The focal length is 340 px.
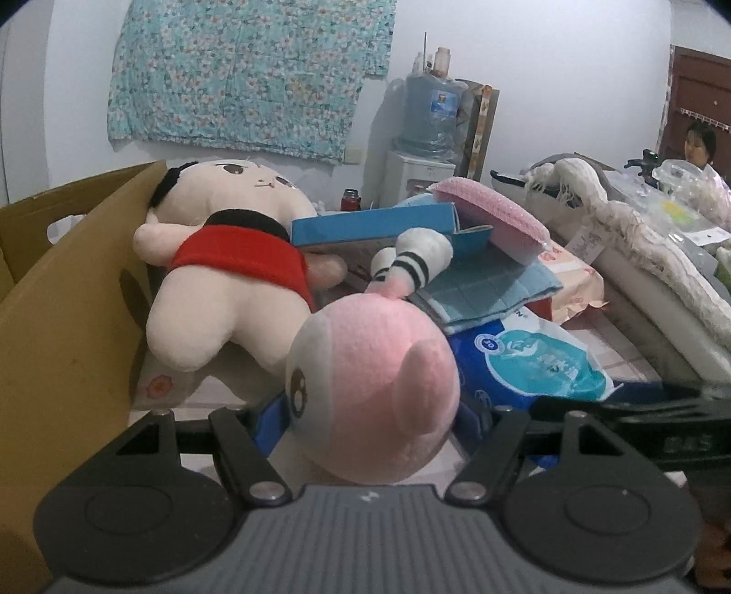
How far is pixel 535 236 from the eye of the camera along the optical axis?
0.696ft

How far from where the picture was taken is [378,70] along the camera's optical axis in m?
1.284

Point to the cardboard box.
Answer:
(68, 320)

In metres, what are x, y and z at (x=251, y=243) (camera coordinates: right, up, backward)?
(-0.075, 0.040, -0.208)

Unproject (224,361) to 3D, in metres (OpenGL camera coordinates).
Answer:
(-0.104, -0.041, -0.229)

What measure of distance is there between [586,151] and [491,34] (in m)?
0.913

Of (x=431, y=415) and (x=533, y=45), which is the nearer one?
(x=431, y=415)

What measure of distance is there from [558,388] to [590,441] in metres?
0.113

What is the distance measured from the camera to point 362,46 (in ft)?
3.956

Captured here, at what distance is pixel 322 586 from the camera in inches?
1.41

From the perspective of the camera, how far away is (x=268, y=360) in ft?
0.647

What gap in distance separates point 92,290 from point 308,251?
15.3 centimetres

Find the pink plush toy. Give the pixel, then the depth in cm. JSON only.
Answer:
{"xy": [365, 374], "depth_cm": 10.9}

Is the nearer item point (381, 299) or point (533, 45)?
point (381, 299)

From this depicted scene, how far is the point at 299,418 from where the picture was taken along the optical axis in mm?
118

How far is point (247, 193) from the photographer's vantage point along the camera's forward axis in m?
0.236

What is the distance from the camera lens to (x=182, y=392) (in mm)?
200

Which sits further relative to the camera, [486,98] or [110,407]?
[486,98]

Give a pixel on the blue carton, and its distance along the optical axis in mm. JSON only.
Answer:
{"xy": [375, 224], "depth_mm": 228}

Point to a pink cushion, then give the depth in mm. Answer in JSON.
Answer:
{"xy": [494, 210], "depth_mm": 214}

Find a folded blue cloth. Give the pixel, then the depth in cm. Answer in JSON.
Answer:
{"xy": [484, 287], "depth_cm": 24.3}

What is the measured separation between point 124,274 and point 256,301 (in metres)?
0.114
